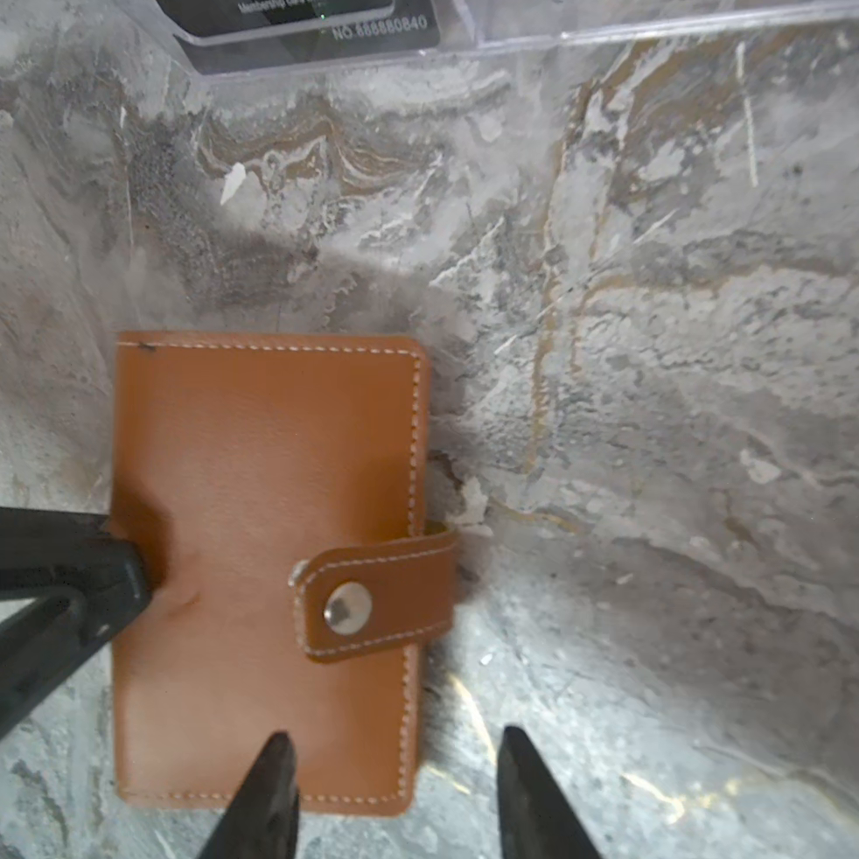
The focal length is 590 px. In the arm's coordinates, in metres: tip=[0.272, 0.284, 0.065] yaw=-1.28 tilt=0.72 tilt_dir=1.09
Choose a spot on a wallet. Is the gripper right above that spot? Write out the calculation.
Wallet: at (268, 431)
Spot straight below the gripper: (502, 659)
Error right in the image ≈ -0.042 m
Error up in the image ≈ 0.050 m
Image right, in the arm's axes = (cos(yaw), sin(yaw)) = (cos(-1.28), sin(-1.28)) = (0.287, -0.958)
Image up, in the arm's axes = (-sin(yaw), cos(yaw)) = (0.958, 0.287)
Move = error right × image right + error up × image up = -0.042 × (0.287, -0.958) + 0.050 × (0.958, 0.287) = (0.036, 0.055) m
New position = tip + move = (0.272, 0.284) + (0.036, 0.055) = (0.308, 0.339) m
Distance to move = √(0.036² + 0.055²) = 0.066 m
Lined up (within 0.02 m)? 0.066 ≥ 0.02, so no
